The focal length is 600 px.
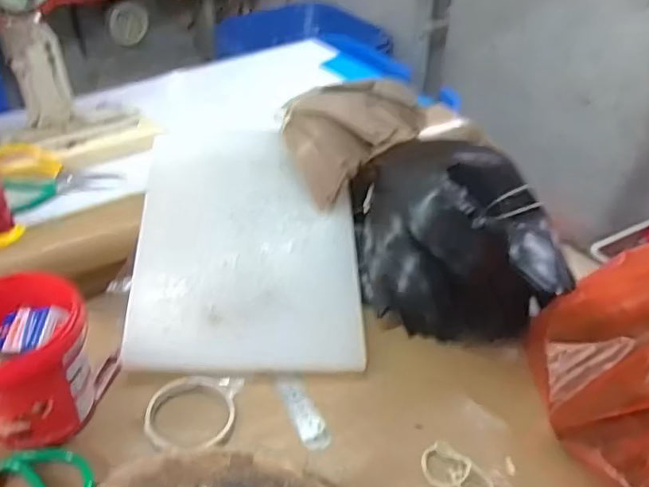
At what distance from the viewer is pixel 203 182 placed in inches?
30.32

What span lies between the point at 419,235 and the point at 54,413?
38.4 centimetres

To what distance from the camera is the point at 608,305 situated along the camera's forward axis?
21.46 inches

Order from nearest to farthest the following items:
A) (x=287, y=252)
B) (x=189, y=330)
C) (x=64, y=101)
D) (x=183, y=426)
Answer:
1. (x=183, y=426)
2. (x=189, y=330)
3. (x=287, y=252)
4. (x=64, y=101)

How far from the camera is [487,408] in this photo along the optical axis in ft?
1.96

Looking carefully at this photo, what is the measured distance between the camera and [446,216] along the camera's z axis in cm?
59.3

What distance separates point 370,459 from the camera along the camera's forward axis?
1.777ft

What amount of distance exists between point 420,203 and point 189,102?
4.716 feet

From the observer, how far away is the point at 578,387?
0.55 m

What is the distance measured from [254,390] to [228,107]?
1.50 metres

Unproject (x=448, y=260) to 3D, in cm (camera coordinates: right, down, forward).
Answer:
(11.6, 1.8, 60.9)

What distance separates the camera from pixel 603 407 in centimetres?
52.2

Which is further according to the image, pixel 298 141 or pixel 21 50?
pixel 21 50

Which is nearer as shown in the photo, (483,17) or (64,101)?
(64,101)

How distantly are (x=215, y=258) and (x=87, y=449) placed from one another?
0.839 ft

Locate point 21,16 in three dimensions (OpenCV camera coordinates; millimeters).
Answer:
(-444, -333, 839)

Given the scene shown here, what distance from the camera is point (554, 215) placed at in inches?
76.46

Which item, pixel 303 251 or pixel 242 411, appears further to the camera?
pixel 303 251

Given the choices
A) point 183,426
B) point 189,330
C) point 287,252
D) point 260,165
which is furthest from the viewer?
point 260,165

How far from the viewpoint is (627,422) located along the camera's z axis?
1.673 ft

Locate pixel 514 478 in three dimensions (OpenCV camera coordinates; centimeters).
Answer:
(15.7, 20.0, 53.3)

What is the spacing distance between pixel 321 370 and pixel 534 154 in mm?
1518

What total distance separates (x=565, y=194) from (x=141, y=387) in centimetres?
162.8
